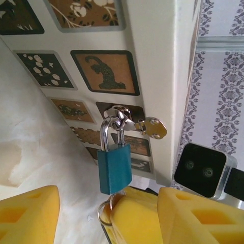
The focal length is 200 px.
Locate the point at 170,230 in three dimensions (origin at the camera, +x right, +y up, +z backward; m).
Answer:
(0.019, -0.042, -0.078)

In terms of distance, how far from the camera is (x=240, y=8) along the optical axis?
1.915ft

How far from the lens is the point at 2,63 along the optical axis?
0.311ft

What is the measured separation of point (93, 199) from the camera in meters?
0.229

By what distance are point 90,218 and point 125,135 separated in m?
0.143

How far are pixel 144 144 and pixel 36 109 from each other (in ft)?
0.245

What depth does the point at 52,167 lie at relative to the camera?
0.146m

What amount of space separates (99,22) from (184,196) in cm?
7.3

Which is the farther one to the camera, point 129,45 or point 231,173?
point 231,173

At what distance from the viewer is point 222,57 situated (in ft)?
2.373

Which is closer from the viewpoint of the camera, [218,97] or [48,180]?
[48,180]

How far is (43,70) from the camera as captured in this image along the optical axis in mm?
103

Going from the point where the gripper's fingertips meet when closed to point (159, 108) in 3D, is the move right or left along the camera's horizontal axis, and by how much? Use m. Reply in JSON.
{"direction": "right", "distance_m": 0.024}

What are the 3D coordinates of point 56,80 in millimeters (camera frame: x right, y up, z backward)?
(-36, 23, -107)

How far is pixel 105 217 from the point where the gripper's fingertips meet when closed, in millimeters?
41

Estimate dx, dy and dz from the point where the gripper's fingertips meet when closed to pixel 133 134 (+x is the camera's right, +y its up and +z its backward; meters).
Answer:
(0.014, 0.027, -0.038)

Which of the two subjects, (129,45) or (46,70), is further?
(46,70)

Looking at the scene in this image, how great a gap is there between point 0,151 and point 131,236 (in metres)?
0.085

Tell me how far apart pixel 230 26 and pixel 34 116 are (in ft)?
2.409

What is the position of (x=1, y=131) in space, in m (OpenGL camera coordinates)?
(-0.063, -0.005, -0.100)

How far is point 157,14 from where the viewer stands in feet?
0.195

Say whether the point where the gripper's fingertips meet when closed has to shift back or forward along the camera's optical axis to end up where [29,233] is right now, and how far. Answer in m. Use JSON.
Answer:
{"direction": "back", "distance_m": 0.035}

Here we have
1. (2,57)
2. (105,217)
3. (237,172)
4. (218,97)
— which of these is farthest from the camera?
(218,97)

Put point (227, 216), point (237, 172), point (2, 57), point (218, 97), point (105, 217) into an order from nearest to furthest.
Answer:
point (227, 216) → point (2, 57) → point (105, 217) → point (237, 172) → point (218, 97)

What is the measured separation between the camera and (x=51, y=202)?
79 mm

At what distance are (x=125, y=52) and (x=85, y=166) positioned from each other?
0.479 ft

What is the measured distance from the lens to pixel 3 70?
0.313ft
